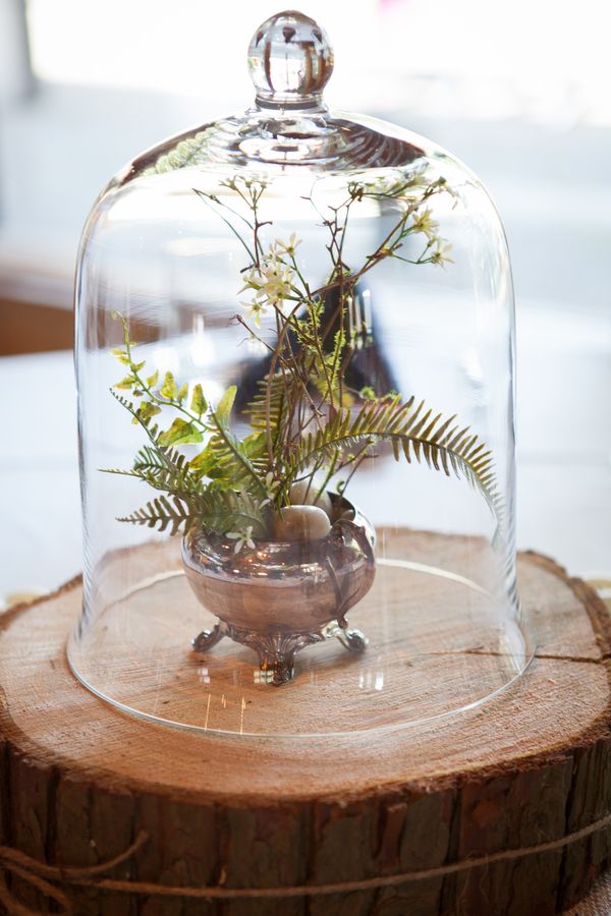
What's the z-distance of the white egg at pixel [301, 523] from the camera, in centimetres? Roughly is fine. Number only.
88
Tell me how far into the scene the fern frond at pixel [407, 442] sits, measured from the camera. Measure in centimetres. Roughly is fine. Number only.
89
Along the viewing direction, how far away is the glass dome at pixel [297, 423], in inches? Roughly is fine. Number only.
36
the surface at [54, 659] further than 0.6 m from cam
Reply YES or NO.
YES
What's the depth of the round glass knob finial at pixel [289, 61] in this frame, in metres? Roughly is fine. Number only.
0.89
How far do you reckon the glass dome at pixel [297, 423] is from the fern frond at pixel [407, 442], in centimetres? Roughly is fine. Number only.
6
